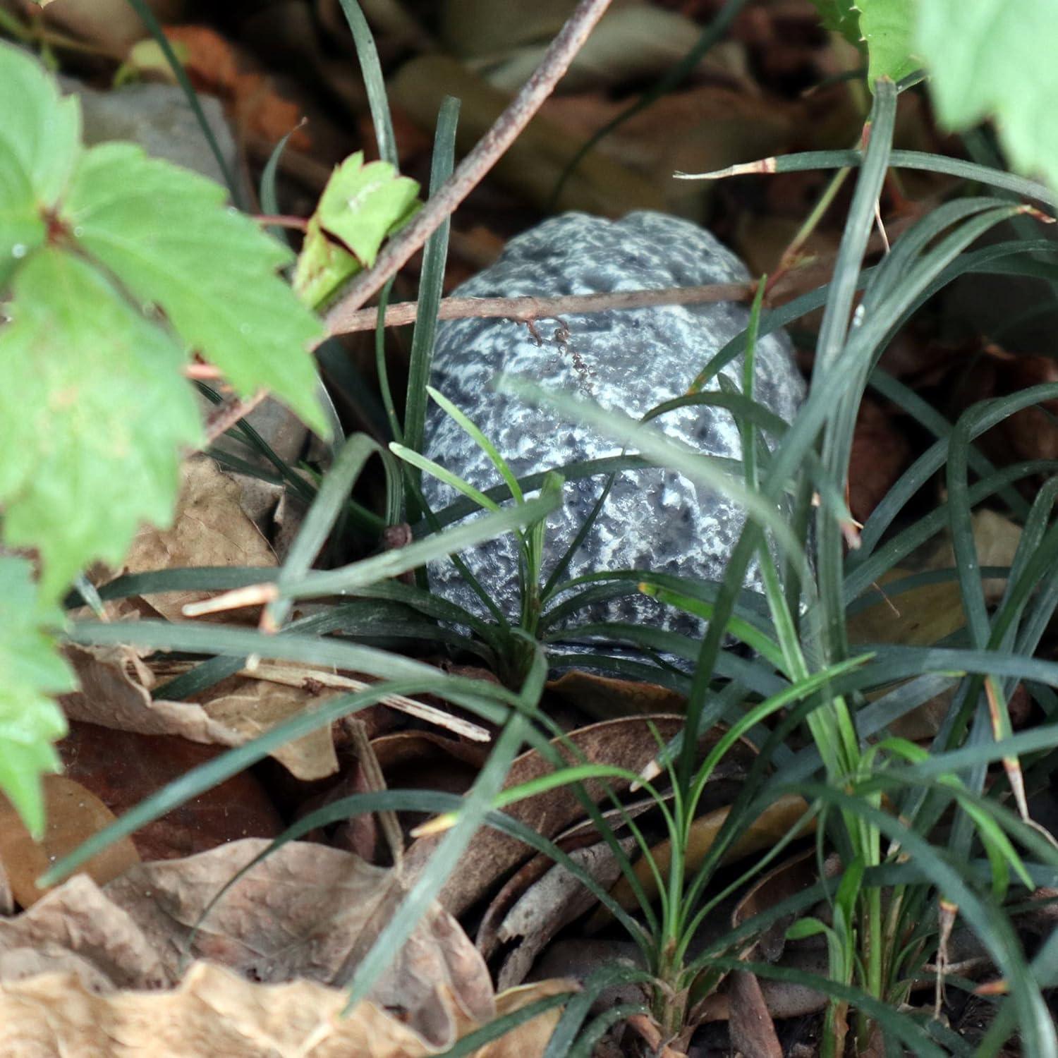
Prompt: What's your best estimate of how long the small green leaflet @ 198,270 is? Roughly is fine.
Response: Roughly 7 centimeters

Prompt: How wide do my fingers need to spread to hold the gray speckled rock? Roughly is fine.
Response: Roughly 10 centimeters

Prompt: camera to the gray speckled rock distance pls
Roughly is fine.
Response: Roughly 42 centimeters

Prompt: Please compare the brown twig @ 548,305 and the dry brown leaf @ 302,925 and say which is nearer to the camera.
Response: The dry brown leaf

